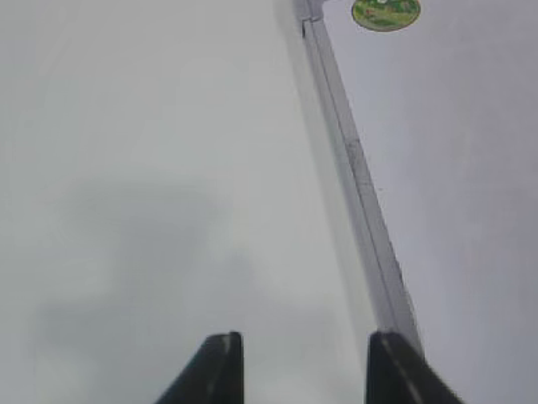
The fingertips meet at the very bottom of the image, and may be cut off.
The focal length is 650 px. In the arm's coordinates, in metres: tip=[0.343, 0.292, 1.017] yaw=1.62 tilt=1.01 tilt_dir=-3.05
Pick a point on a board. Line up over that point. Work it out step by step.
Board: pixel (505, 176)
Spot straight below the gripper: below the image
Gap right in the image ≈ 0.125 m
Gap up in the image ≈ 0.238 m
Image right, in the arm's axes = (cos(yaw), sin(yaw)) = (cos(1.62), sin(1.62)) = (-0.049, 0.999)
Image up, in the arm's axes = (-sin(yaw), cos(yaw)) = (-0.999, -0.049)
Move = gap right × image right + gap up × image up = 0.125 × (-0.049, 0.999) + 0.238 × (-0.999, -0.049) = (-0.244, 0.113) m
New position = tip + move = (0.343, 0.292) + (-0.244, 0.113) = (0.099, 0.405) m
Distance to move = √((-0.244)² + 0.113²) = 0.269 m
Lined up before moving (within 0.02 m)? 0.269 ≥ 0.02, so no
